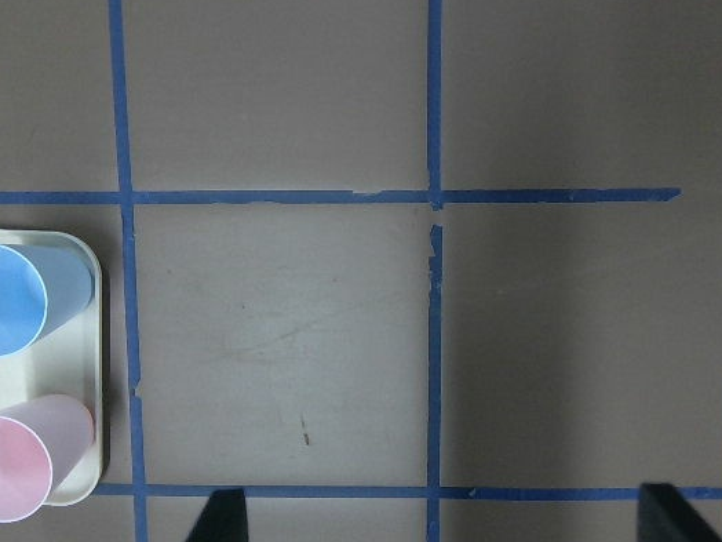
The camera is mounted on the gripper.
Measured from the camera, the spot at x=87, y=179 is 509 mm away.
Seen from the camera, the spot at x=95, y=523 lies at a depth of 547 mm.
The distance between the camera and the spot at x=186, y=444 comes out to 531 mm.
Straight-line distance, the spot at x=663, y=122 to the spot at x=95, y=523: 558 mm.
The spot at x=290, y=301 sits 509 mm from the camera.
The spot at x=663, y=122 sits 468 mm from the camera.
